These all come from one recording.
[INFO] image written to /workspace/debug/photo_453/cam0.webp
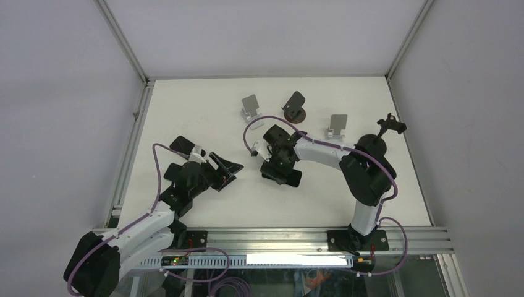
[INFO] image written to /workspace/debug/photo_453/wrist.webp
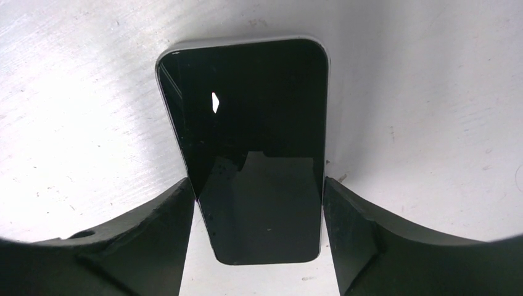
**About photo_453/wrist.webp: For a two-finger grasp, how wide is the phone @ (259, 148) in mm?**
67 mm

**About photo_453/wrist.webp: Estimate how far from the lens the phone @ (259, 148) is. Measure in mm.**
124 mm

